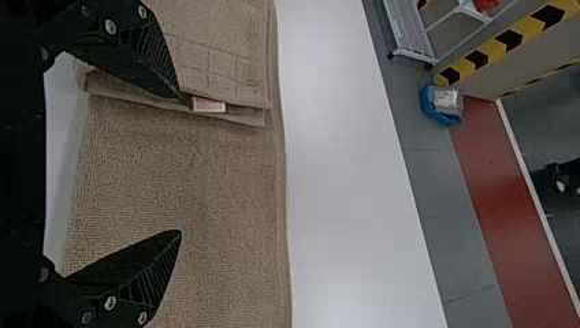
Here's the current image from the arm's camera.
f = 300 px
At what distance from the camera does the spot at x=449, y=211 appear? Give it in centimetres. 174 cm
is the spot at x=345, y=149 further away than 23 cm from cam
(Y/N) Y
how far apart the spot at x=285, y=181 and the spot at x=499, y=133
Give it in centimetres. 275 cm
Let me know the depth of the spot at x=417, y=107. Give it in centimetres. 194 cm
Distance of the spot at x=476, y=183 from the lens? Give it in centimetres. 199 cm
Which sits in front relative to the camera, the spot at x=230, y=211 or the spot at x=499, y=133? the spot at x=230, y=211
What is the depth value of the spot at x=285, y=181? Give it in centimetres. 29 cm
